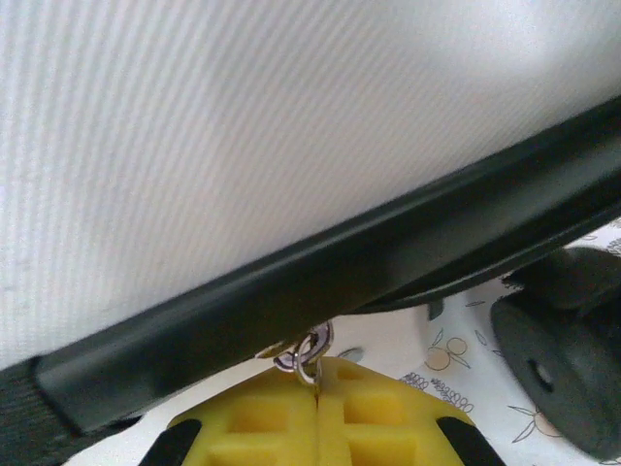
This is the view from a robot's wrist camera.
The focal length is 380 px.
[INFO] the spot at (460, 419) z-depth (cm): 6.3
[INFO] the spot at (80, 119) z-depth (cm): 4.7
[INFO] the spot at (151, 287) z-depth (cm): 6.2
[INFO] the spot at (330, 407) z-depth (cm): 6.7
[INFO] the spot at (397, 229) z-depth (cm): 6.5
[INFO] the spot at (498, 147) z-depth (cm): 6.5
